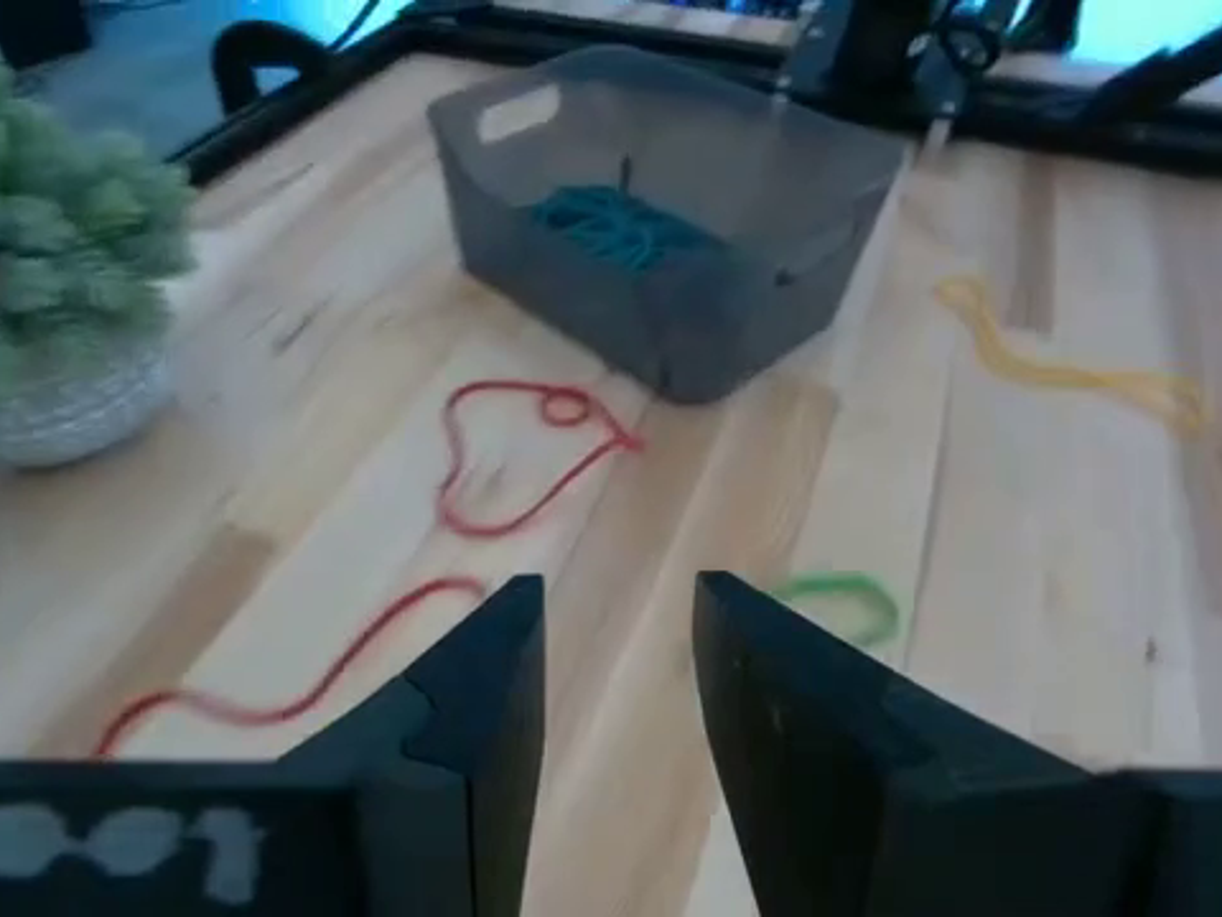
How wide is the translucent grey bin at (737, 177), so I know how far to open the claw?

0.200 meters

